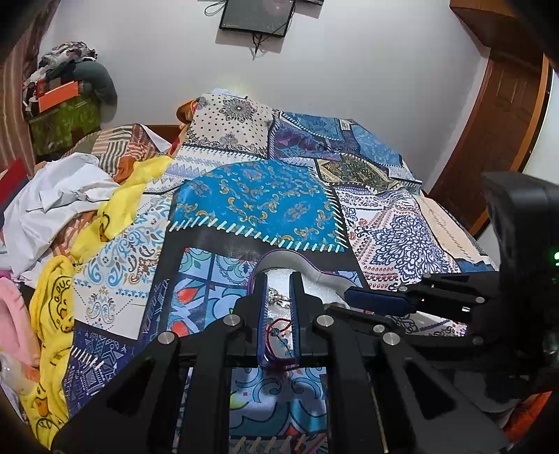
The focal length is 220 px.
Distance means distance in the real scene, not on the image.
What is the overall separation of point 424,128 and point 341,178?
1771 millimetres

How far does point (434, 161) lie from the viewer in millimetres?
1774

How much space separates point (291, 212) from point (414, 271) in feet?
0.556

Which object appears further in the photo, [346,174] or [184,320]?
[346,174]

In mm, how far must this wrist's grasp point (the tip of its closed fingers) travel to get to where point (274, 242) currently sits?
110

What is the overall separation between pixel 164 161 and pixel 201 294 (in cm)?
38.7

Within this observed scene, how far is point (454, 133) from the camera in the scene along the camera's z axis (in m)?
1.509

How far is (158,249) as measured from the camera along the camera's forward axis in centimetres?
20.3

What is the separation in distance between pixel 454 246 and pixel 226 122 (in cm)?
58.9

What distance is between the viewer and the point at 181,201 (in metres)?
0.233

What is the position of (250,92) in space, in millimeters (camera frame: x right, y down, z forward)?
(-194, -875, 1207)

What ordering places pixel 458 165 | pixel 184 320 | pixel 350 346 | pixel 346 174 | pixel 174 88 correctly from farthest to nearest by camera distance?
pixel 458 165 > pixel 174 88 > pixel 346 174 > pixel 184 320 > pixel 350 346

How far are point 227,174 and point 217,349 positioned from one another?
254mm

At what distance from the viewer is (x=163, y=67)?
37.32 inches

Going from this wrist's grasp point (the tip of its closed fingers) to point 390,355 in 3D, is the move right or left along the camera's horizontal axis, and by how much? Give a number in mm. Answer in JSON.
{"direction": "right", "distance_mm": 38}

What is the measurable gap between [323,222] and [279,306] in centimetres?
14.8

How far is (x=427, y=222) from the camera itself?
32.4 centimetres

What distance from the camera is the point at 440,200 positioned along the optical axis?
1760 millimetres

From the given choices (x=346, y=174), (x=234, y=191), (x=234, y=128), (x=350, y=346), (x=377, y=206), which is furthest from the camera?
(x=234, y=128)

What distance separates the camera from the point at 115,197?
0.283m

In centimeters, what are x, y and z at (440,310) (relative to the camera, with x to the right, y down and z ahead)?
(11.0, 5.8, 10.9)

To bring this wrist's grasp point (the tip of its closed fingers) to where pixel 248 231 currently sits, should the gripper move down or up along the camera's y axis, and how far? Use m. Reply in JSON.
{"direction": "up", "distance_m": 0.029}

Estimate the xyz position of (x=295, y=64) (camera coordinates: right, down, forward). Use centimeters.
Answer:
(9.5, -104.1, 110.0)

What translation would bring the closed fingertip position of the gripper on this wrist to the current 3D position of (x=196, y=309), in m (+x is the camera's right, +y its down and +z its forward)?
(-0.070, 0.036, 0.030)

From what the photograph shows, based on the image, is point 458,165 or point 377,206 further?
point 458,165

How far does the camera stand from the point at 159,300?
15.8 cm

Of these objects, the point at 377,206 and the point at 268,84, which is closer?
the point at 377,206
